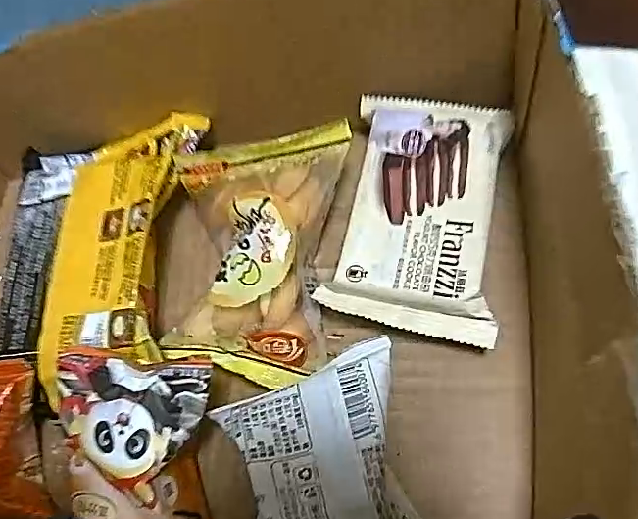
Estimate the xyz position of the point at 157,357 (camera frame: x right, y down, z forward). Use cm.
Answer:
(-7.4, 4.3, 26.5)

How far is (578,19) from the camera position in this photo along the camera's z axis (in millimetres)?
1410

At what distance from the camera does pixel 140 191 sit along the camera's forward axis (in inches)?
11.42

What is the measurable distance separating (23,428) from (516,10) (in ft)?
1.017

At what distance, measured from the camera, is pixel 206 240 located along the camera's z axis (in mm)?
322

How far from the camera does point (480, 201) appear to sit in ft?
0.869

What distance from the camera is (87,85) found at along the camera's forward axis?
303 mm

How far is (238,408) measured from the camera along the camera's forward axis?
0.816ft

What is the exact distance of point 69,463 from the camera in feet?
0.919

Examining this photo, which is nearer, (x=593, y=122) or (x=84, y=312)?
(x=593, y=122)

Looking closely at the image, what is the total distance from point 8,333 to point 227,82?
17.3cm

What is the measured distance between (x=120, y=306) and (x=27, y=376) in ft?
0.197

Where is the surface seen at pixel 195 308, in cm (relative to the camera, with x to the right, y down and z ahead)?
(-5.8, 2.2, 28.0)

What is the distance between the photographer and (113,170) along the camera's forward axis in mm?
307

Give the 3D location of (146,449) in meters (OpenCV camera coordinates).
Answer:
(-0.072, 0.077, 0.235)

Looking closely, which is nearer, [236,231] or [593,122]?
[593,122]

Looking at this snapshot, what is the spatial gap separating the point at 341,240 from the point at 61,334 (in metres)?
0.142

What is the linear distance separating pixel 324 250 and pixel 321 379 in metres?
0.061

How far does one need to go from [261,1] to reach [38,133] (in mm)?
168

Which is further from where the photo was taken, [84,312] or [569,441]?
[84,312]

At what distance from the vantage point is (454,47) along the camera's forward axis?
10.76 inches
